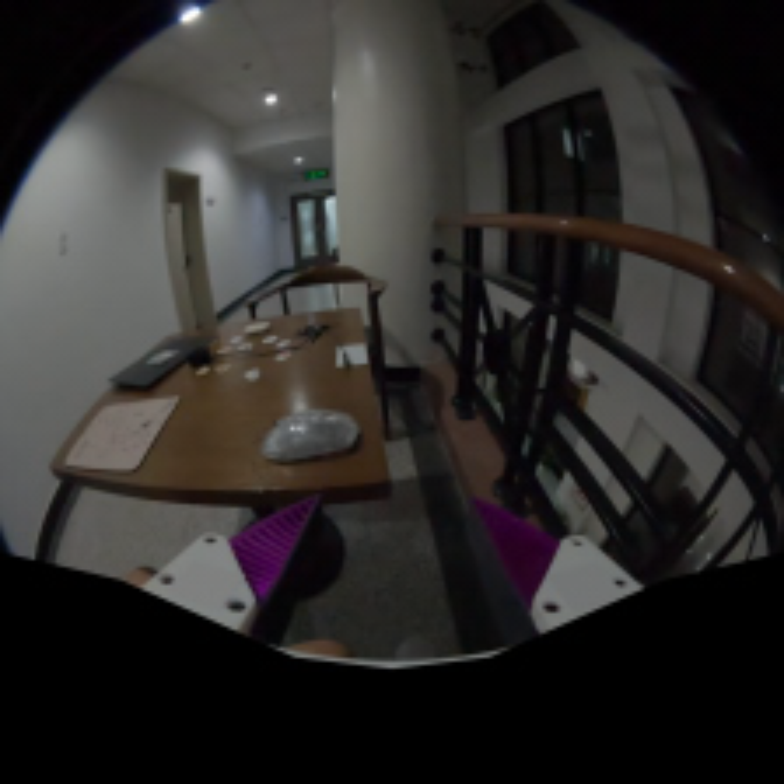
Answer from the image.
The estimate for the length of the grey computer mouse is 0.12 metres.
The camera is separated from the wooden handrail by 0.38 metres.
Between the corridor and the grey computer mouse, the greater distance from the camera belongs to the corridor.
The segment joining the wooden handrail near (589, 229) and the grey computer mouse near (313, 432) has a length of 0.54 metres.
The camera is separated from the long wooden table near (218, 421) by 0.43 metres.
